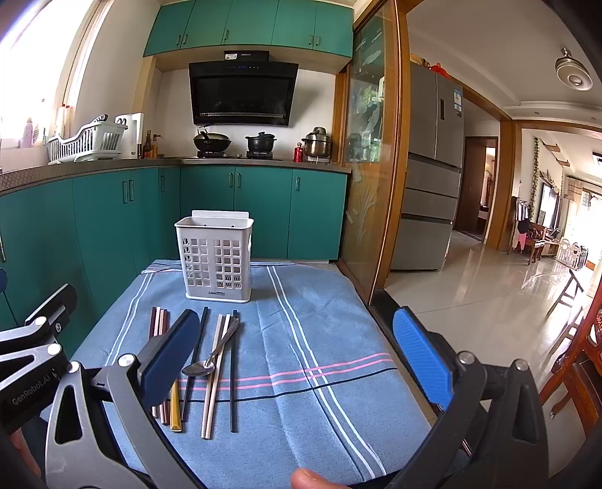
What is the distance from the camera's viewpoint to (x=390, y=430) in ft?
0.651

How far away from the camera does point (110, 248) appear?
0.721 m

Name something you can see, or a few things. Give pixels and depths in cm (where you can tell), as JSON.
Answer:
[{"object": "glass door", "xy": [372, 169]}, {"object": "blue striped cloth", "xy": [320, 357], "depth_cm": 32.8}, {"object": "small steel spoon", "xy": [210, 357], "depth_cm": 29.6}, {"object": "fridge", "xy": [432, 169], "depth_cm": 162.3}, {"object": "white slotted utensil holder", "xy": [216, 259], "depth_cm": 41.7}]

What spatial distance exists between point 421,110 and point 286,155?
130.1cm

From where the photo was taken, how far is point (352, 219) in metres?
1.706

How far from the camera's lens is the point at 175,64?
4.774 feet

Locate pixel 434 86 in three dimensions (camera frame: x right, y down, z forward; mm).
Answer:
(1156, -1342, 1368)

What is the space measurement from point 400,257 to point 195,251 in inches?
69.82

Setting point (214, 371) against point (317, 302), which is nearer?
point (214, 371)

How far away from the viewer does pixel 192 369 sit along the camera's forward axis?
0.265 m

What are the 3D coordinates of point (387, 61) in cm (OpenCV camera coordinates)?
(55.7, -114.4, 103.1)

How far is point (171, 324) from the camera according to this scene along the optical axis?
35.3cm

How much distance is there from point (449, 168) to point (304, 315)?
1.949 m

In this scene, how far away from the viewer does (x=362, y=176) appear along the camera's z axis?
1.542 m

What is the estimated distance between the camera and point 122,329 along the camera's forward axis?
11.92 inches

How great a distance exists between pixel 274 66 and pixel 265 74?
107 millimetres

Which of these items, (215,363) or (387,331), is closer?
(215,363)

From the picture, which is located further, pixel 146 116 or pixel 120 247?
pixel 146 116
